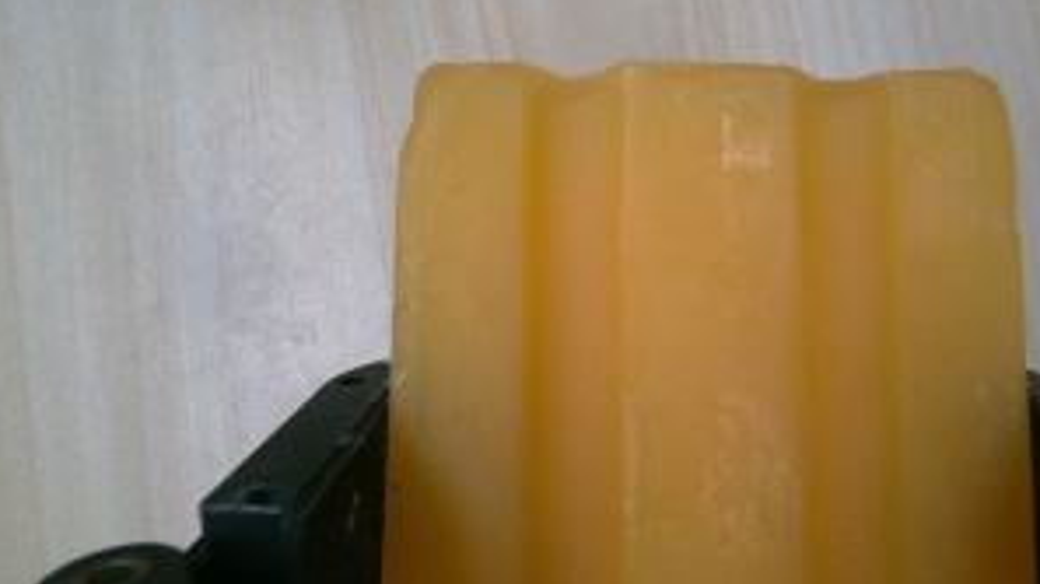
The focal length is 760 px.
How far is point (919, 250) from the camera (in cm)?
7.7
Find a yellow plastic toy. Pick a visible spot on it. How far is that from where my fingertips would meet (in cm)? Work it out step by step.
Where the fingertips would meet: at (678, 390), depth ~ 11.2 cm
Yellow plastic toy: at (712, 435), depth ~ 7.4 cm
Forward = object depth - fingertip depth = 7.4 - 11.2 = -3.8 cm
Right of the fingertips ~ 0.0 cm
Down from the fingertips ~ 0.2 cm
Distance = sqrt(forward**2 + right**2 + down**2) = sqrt((-3.8)**2 + 0.0**2 + 0.2**2) = 3.8 cm
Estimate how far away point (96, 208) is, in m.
0.173
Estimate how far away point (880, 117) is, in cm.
7.9
